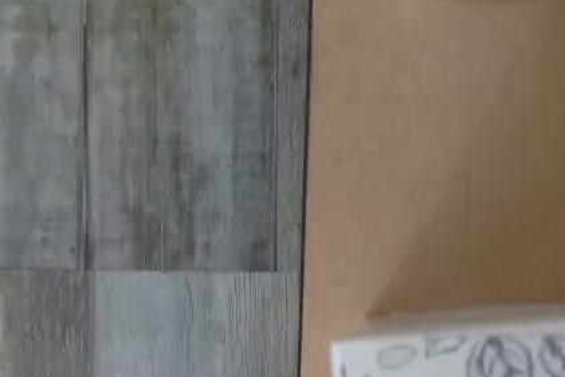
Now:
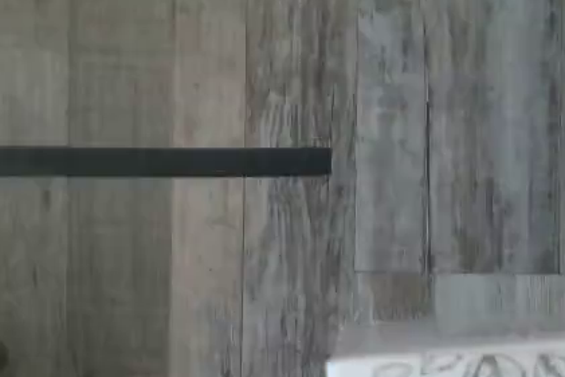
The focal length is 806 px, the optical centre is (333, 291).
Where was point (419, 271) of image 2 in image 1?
[71, 267]
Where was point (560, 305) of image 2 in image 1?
[277, 314]
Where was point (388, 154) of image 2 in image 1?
[27, 99]
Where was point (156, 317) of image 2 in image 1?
out of view
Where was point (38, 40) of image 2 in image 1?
out of view
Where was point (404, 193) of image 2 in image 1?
[51, 155]
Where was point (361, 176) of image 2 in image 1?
out of view
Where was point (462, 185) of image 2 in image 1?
[135, 143]
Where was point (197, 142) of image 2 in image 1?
out of view
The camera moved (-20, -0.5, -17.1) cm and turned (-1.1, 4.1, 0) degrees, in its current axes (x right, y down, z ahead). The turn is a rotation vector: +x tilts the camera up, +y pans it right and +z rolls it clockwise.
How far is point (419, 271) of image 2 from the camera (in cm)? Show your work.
In image 1: (71, 267)
Lens distortion: small
With the camera's turn undone = (71, 267) rotated by (1.1, -4.1, 0) degrees = (5, 251)
Parallax in x = 5 - 419 = -414 px
Pixels from centre = 5 - 333 = -328 px
Depth = (focal length * move right - pixels from centre * move ahead) / parallax = (806 * (-20) - (-328) * (-17.1)) / (-414) = (-16120 - 5608.8) / (-414) = -21728.8 / (-414) = 52.5 cm
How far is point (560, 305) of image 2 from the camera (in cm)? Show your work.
In image 1: (277, 314)
Lens distortion: small
With the camera's turn undone = (277, 314) rotated by (1.1, -4.1, 0) degrees = (219, 299)
Parallax in x = 219 - 560 = -341 px
Pixels from centre = 219 - 333 = -114 px
Depth = (focal length * move right - pixels from centre * move ahead) / parallax = (806 * (-20) - (-114) * (-17.1)) / (-341) = (-16120 - 1949.4) / (-341) = -18069.4 / (-341) = 53.0 cm
